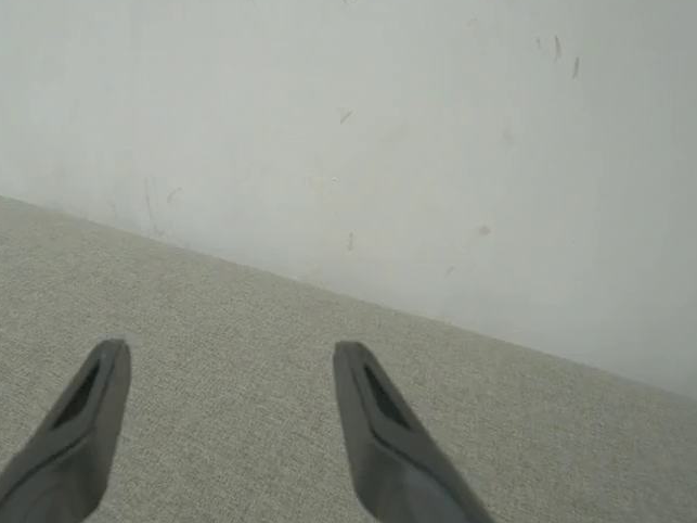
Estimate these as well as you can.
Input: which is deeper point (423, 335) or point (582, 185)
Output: Between point (423, 335) and point (582, 185), the greater distance from the camera belongs to point (582, 185).
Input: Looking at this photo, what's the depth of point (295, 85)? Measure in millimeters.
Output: The camera sees point (295, 85) at a depth of 538 mm.
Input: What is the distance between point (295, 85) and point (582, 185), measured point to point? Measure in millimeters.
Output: The estimated distance from point (582, 185) to point (295, 85) is 273 mm.
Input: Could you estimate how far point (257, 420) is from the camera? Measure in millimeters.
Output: The estimated depth of point (257, 420) from the camera is 300 mm.
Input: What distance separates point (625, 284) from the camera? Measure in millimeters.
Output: Point (625, 284) is at a depth of 537 mm.
